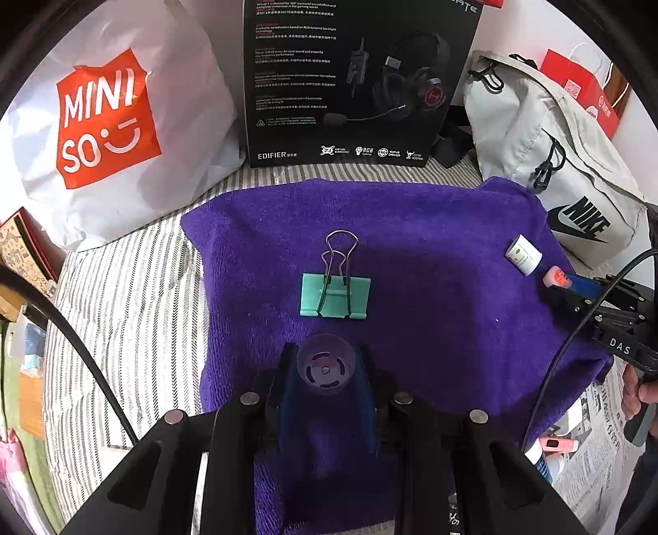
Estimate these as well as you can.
camera depth of the small translucent purple cap at pixel (326, 364) (m) = 0.115
depth reading for the point at (488, 346) (m) = 0.158
lens-to-purple towel at pixel (432, 255) distance (m) = 0.194
the green clip at pixel (335, 294) depth value (m) = 0.153
